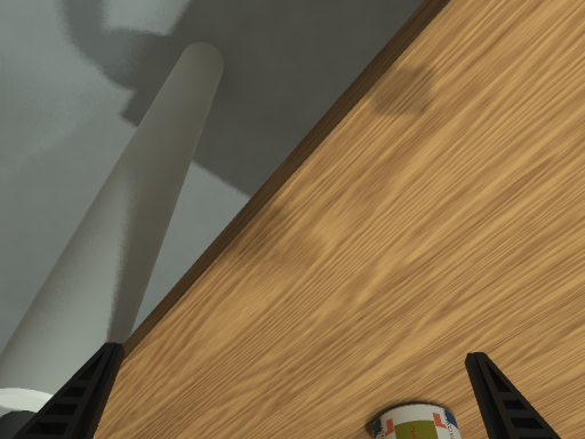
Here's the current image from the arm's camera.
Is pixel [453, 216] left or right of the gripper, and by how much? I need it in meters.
For pixel [453, 216]: 0.08 m to the right.

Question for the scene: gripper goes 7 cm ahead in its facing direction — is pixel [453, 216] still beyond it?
yes

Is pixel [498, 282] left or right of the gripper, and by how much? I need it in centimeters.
Looks like 12 cm to the right.

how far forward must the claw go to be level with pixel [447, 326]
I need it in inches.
Something like 5 in.

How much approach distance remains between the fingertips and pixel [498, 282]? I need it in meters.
0.13 m more.

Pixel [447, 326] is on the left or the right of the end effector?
Right, I think.

